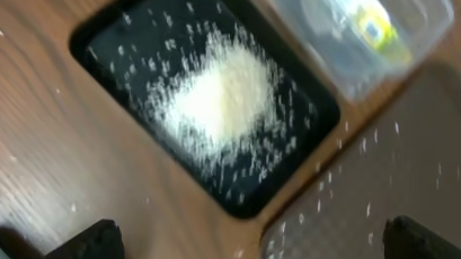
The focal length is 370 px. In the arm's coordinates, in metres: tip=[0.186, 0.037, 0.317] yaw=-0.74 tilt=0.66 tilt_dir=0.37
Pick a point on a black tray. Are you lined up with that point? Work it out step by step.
Black tray: pixel (186, 1)
Spot straight below the gripper: (151, 174)
Error right in the picture ≈ 0.031 m
Error up in the picture ≈ 0.200 m
Picture right, in the arm's axes = (cos(yaw), sin(yaw)) = (cos(-0.74), sin(-0.74)) = (0.738, -0.674)
Picture up, in the arm's axes = (-sin(yaw), cos(yaw)) = (0.674, 0.738)
Move = error right * picture right + error up * picture up = 0.031 * (0.738, -0.674) + 0.200 * (0.674, 0.738) = (0.158, 0.127) m
New position = tip + move = (0.186, 0.037) + (0.158, 0.127) = (0.344, 0.164) m
Distance to move = sqrt(0.158^2 + 0.127^2) = 0.203 m
Lined up (within 0.02 m)? 0.203 >= 0.02, so no
